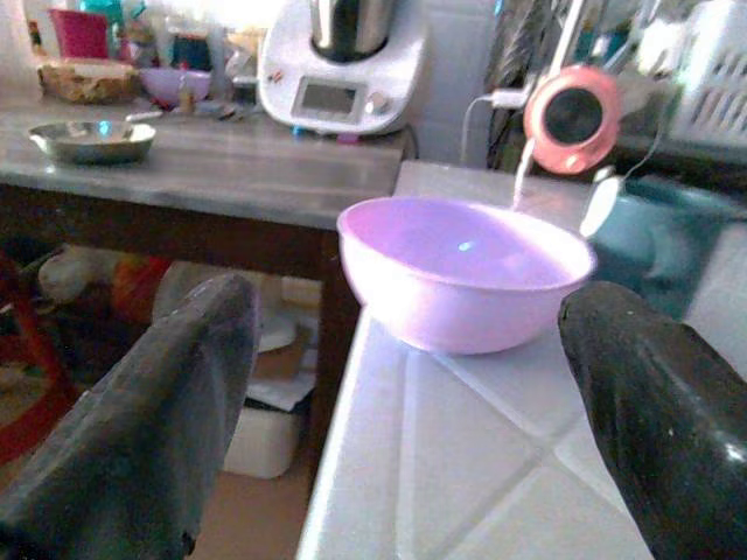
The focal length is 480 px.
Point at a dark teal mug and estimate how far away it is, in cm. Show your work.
Position in the image: (651, 228)
Opposite edges: (589, 203), (708, 261)
Apparent span = sqrt((708 - 589)^2 + (261 - 203)^2) = 132 px
Real span ≈ 7.6 cm
Depth = focal length * real span / apparent span = 480 * 7.6 / 132 = 27.6 cm
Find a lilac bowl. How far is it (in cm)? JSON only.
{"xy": [424, 277], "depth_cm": 21.7}
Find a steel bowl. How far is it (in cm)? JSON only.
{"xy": [107, 145], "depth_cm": 53.4}
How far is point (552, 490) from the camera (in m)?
0.20
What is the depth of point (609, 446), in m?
0.08
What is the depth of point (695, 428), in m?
0.06
